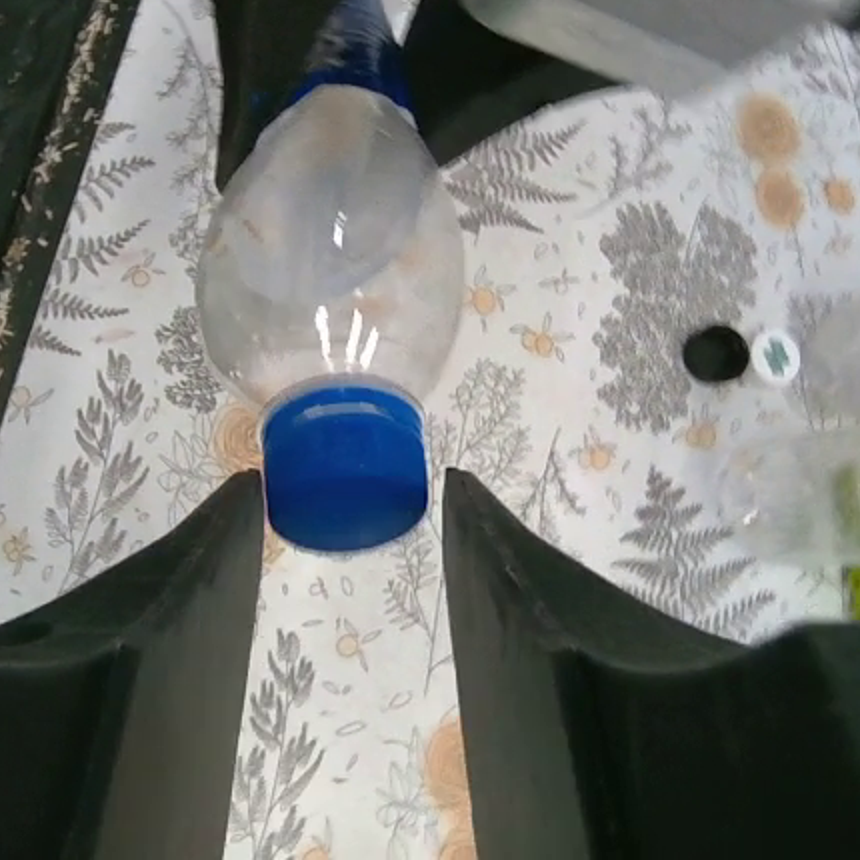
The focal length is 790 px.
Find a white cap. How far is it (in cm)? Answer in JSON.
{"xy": [775, 351], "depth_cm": 39.5}
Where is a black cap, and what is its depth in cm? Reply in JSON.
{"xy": [717, 355], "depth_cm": 39.5}
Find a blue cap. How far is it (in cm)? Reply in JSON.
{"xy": [345, 455], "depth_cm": 13.1}
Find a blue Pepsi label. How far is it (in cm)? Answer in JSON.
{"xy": [357, 51], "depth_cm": 19.2}
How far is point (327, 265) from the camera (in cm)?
15.3
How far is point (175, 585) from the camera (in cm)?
9.0
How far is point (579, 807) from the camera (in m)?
0.061
